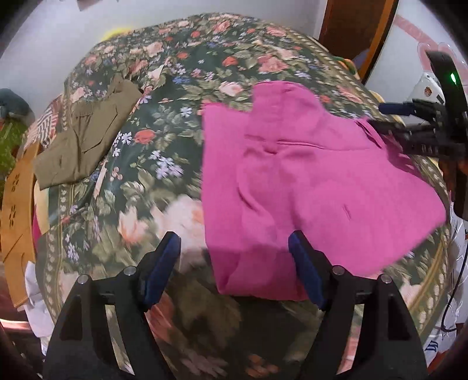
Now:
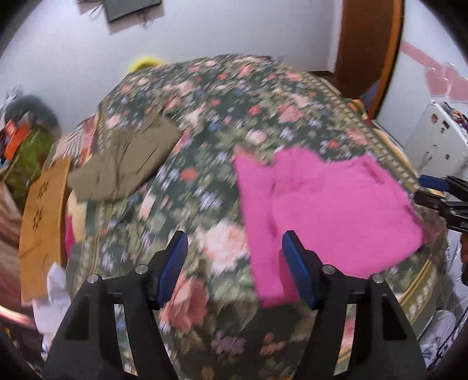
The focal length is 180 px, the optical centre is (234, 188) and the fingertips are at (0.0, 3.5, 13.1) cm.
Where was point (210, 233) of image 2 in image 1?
[169, 212]
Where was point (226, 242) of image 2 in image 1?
[190, 227]
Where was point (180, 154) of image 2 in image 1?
[135, 112]
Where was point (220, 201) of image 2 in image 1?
[180, 169]
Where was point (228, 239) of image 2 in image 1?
[192, 222]
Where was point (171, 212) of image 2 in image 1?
[121, 186]
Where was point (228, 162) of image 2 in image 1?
[195, 116]
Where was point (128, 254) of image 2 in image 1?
[88, 242]
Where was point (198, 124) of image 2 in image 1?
[160, 77]
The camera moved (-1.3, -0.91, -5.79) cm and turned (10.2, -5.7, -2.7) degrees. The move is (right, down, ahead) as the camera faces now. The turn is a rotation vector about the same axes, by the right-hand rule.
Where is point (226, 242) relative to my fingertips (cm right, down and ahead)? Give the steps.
Same point in image 1: (190, 227)
Lens distortion: small
Without the rotation = (190, 227) rotated by (-10.2, 5.7, 2.7) degrees = (204, 259)
Shift in x = 204 - 226 = -22 px
Pixels from centre = 204 - 234 = -30 px
Depth = (focal length * move right - pixels from centre * move ahead) / shift = (180 * (-1.3) - (-30) * (-5.79)) / (-22) = (-234 - 173.7) / (-22) = -407.7 / (-22) = 18.5 cm
Right of the camera ~ -0.9 cm
Down from the camera ~ 5.8 cm
From the fingertips = (right, down, depth) - fingertips = (-0.9, 5.8, 18.5) - (0.0, 3.5, 13.1) = (-0.9, 2.3, 5.4) cm
Would closing now pinch that exact spot? no
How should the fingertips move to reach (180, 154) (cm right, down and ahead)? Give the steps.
Same point in image 1: (135, 112)
Lens distortion: too large to triangulate
Depth ~ 25.9 cm
Right of the camera ~ -8.3 cm
Down from the camera ~ -5.1 cm
From the fingertips = (right, down, depth) - fingertips = (-8.3, -5.1, 25.9) - (0.0, 3.5, 13.1) = (-8.3, -8.6, 12.8) cm
Would closing now pinch that exact spot? no
